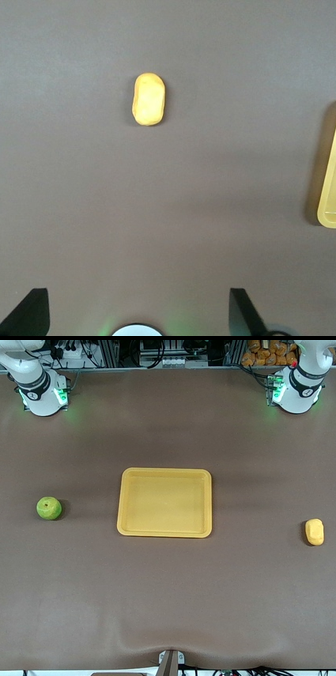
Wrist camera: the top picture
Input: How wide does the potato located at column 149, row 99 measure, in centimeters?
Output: approx. 5.8 centimeters
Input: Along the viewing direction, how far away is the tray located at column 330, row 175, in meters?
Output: approx. 0.608 meters
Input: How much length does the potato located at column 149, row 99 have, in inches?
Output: approx. 3.7 inches
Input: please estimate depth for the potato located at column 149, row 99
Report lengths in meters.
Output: approx. 0.537 meters
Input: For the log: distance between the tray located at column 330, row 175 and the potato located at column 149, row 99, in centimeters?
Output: approx. 38.8 centimeters
